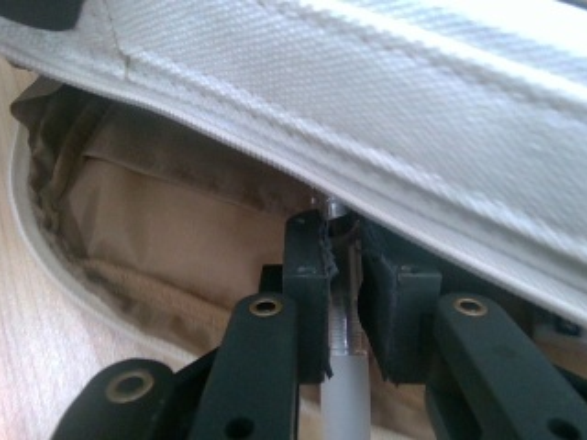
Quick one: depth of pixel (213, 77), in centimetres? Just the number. 7.3
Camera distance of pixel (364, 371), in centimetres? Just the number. 8.6
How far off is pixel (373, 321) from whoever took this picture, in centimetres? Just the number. 8.0
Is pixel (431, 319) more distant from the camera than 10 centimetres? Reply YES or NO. NO.
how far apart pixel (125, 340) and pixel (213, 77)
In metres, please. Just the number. 0.092
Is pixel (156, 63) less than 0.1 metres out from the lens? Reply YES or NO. YES.
